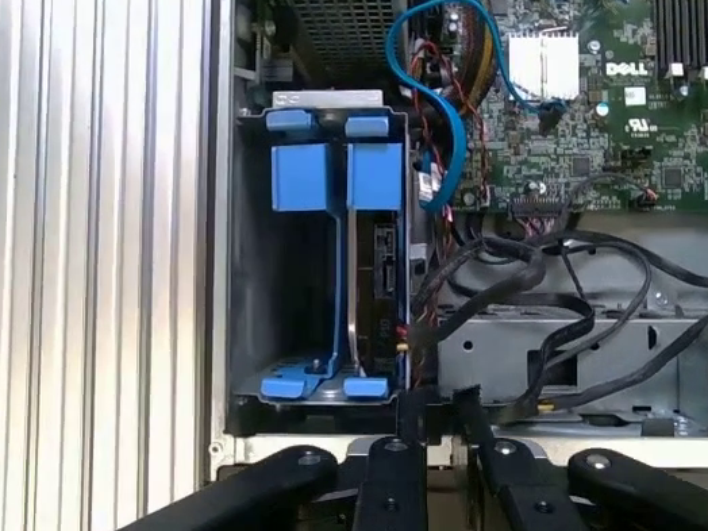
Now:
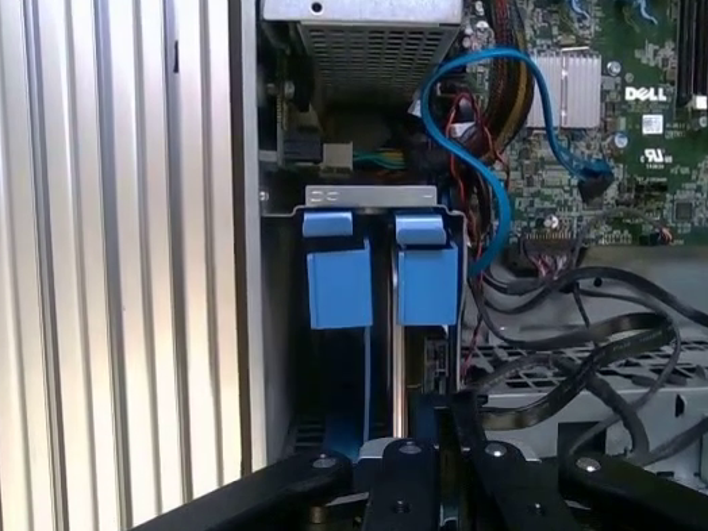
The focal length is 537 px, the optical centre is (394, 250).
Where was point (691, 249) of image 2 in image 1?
[686, 217]
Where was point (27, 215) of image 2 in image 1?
[81, 186]
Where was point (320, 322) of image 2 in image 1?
[281, 205]
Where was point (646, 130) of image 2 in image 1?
[629, 101]
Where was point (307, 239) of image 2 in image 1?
[271, 133]
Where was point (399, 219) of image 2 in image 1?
[350, 119]
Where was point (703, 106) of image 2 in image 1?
[679, 72]
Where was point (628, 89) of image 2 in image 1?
[609, 65]
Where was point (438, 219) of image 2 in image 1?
[384, 119]
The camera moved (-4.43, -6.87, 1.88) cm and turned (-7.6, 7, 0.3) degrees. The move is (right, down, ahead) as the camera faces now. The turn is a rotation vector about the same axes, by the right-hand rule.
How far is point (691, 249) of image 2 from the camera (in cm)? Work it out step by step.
Same point in image 1: (686, 217)
Lens distortion: small
With the camera's turn undone = (686, 217) rotated by (7.6, -7, -0.3) degrees = (610, 147)
Parallax in y = 147 - 249 = -102 px
Pixels from centre = 147 - 250 = -103 px
Depth = (focal length * move down - pixels from centre * move ahead) / parallax = (537 * (-6.87) - (-103) * 1.88) / (-102) = (-3689.19 - (-193.64)) / (-102) = -3495.55 / (-102) = 34.3 cm
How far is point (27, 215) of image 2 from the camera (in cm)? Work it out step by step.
Same point in image 1: (81, 186)
Lens distortion: small
With the camera's turn undone = (81, 186) rotated by (7.6, -7, -0.3) degrees = (-25, 105)
Parallax in y = 105 - 215 = -110 px
Pixels from centre = 105 - 250 = -145 px
Depth = (focal length * move down - pixels from centre * move ahead) / parallax = (537 * (-6.87) - (-145) * 1.88) / (-110) = (-3689.19 - (-272.6)) / (-110) = -3416.59 / (-110) = 31.1 cm
